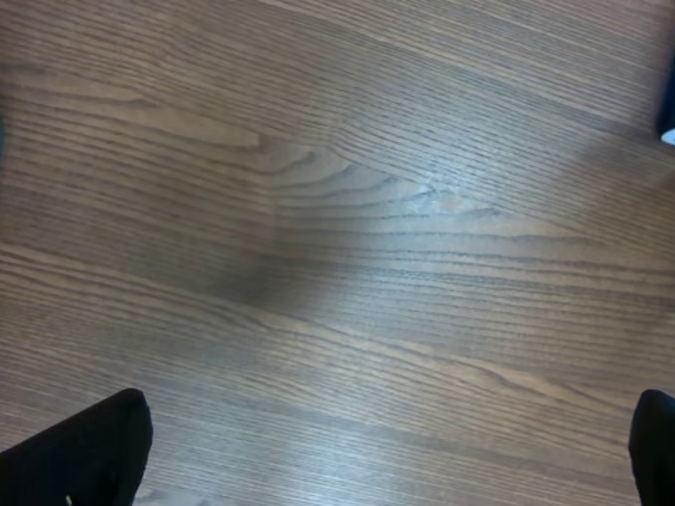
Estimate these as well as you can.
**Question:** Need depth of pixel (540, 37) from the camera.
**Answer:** The camera is 33.1 cm from pixel (540, 37).

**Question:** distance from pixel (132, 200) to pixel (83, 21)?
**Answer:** Looks like 12.1 cm.

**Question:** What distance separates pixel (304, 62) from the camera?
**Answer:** About 32.9 cm from the camera.

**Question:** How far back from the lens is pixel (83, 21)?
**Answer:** I'd estimate 32.1 cm.

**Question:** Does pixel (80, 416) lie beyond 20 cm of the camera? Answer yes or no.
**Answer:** No

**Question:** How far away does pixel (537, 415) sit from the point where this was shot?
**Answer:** It's roughly 37.1 cm from the lens.

